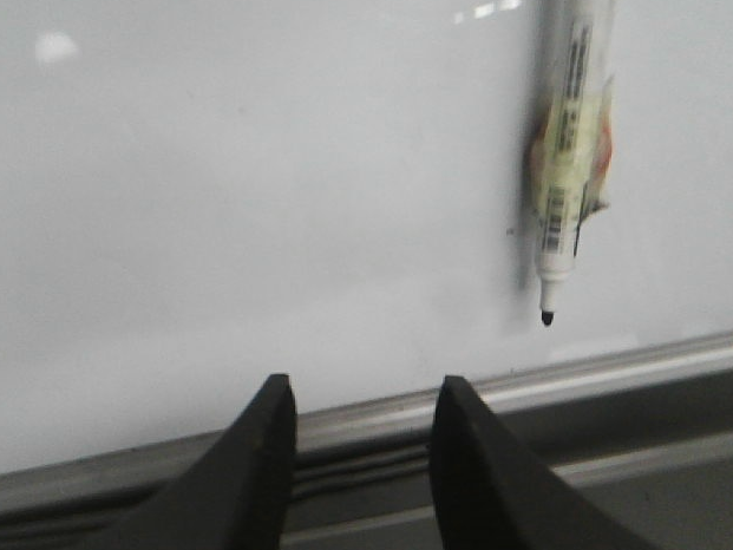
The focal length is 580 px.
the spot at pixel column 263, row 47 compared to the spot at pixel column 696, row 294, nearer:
the spot at pixel column 263, row 47
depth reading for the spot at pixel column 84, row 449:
26.7 cm
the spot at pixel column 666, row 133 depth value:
21.6 cm
